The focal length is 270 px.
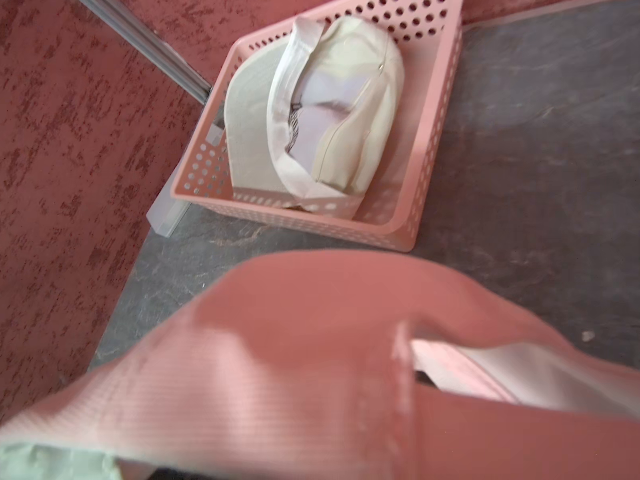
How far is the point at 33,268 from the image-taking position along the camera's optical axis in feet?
1.62

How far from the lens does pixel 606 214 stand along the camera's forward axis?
0.19 metres

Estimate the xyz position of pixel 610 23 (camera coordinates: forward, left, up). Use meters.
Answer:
(0.226, -0.256, 0.178)

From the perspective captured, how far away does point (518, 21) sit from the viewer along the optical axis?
0.27m

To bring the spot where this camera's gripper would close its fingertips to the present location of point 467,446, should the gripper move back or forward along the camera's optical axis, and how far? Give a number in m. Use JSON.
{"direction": "back", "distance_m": 0.035}

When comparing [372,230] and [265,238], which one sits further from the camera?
[265,238]

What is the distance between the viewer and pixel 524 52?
259 millimetres

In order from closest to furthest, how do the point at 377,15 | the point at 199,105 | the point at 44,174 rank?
1. the point at 377,15
2. the point at 44,174
3. the point at 199,105

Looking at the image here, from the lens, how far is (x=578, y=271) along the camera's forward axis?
0.19 meters

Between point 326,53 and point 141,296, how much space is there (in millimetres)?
483

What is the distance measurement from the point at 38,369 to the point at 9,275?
177 millimetres

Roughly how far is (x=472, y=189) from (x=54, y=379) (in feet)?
2.58

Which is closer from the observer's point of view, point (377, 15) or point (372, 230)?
point (372, 230)

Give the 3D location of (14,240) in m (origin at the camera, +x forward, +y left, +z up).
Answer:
(0.469, 0.518, -0.001)

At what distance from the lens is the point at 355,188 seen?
0.28 meters

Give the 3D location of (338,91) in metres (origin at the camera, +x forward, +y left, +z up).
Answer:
(0.321, -0.022, 0.168)

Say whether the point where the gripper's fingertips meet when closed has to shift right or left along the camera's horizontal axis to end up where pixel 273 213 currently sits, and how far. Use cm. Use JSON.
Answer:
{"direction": "left", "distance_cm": 4.8}

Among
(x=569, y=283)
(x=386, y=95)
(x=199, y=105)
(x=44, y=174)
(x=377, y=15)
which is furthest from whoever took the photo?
(x=199, y=105)

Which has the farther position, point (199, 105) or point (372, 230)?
point (199, 105)

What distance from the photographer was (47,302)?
515 millimetres

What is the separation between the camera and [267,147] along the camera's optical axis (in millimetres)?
337

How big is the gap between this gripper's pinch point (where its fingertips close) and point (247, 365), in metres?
0.04

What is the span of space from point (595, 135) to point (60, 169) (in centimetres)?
75.3

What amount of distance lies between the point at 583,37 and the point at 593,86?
5.3 cm

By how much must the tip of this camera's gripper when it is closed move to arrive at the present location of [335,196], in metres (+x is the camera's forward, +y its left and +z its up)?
(0.172, -0.013, 0.090)

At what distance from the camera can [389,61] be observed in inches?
9.95

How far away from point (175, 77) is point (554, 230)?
2.405 feet
